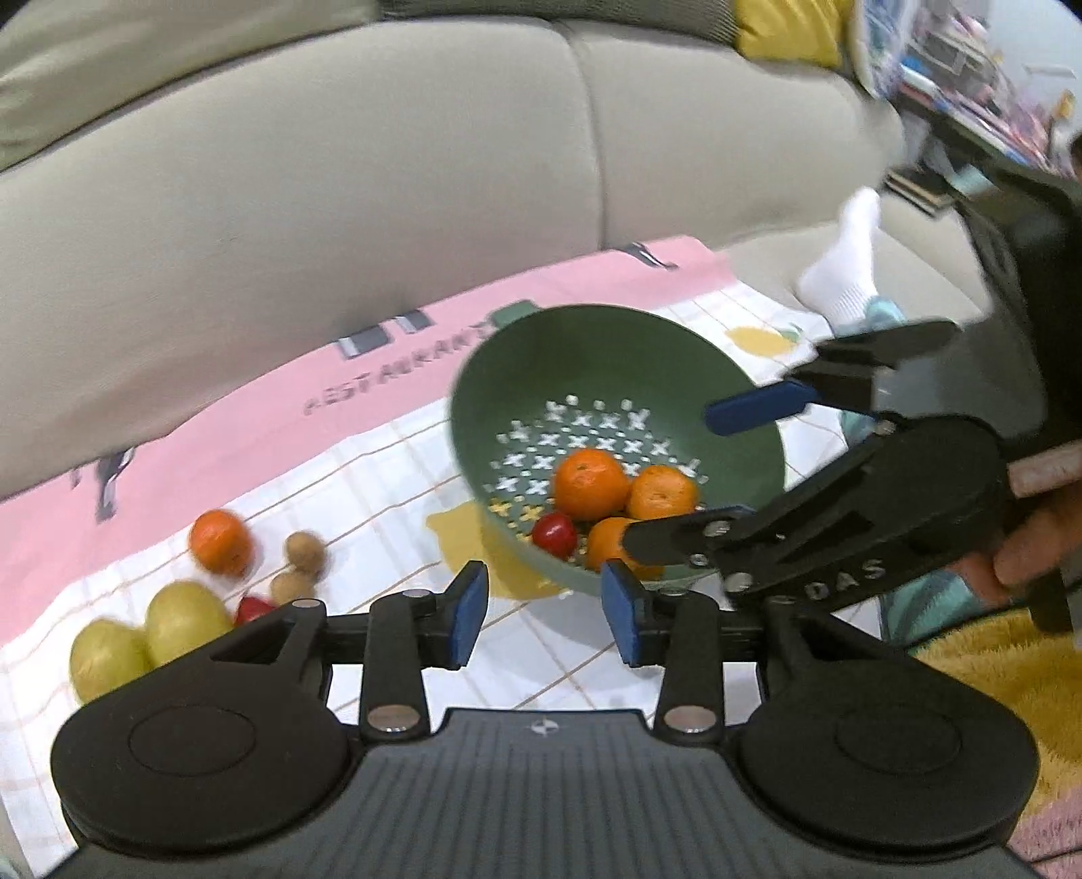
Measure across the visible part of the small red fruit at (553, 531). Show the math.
Real span ≈ 2.7 cm
Edge pixels: (536, 522), (577, 545)
Span in pixels = √((577 - 536)² + (545 - 522)²) = 47 px
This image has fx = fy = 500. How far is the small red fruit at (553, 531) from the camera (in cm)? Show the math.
Depth = focal length × real span / span in pixels = 500 × 2.7 / 47 = 28.7 cm
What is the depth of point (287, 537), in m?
0.272
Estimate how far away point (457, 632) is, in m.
0.101
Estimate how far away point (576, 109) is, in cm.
43.9
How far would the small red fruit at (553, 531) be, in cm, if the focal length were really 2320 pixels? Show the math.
Depth = focal length × real span / span in pixels = 2320 × 2.7 / 47 = 133.3 cm
